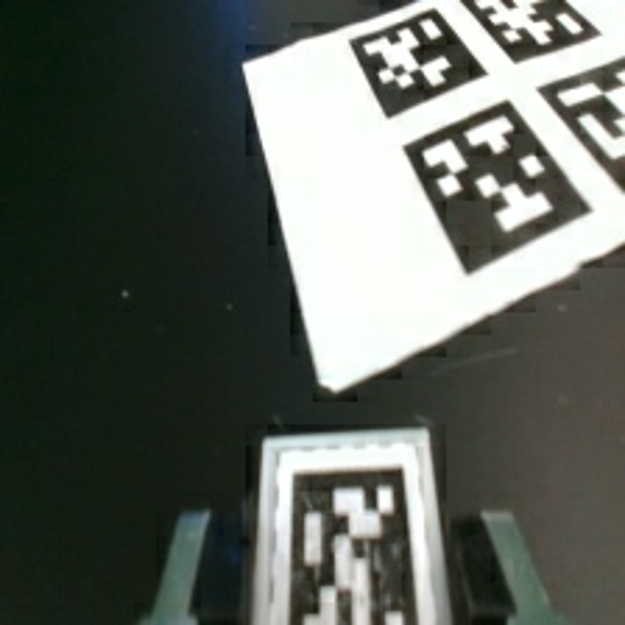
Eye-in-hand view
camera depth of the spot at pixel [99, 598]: 10.4cm
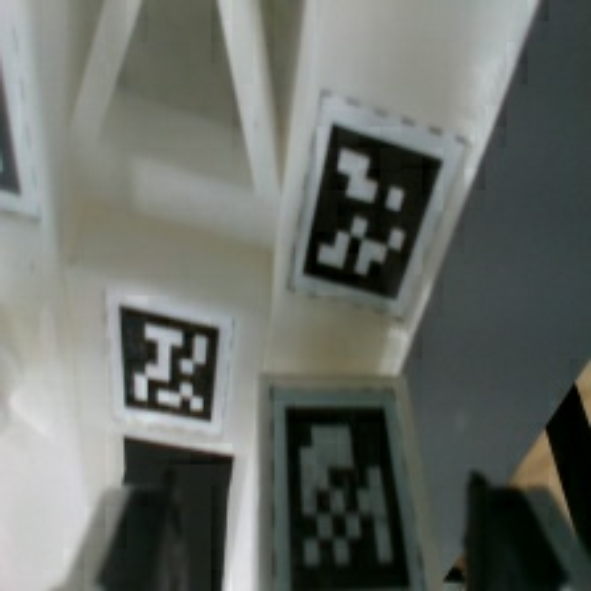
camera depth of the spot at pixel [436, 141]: 6.9cm
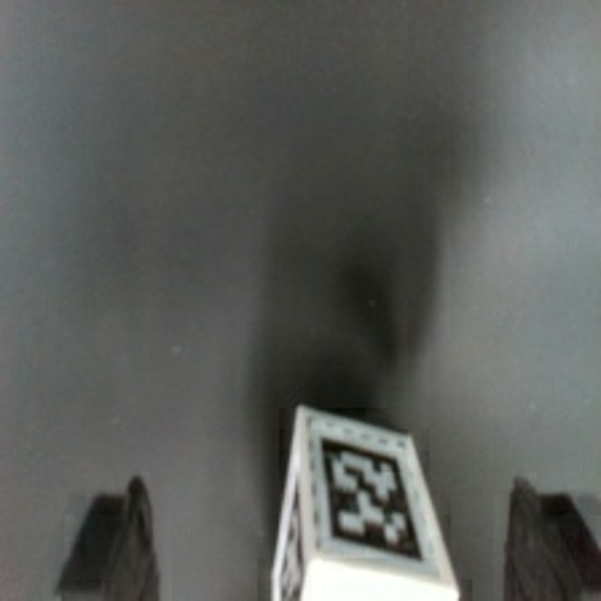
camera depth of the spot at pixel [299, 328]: 10.2cm
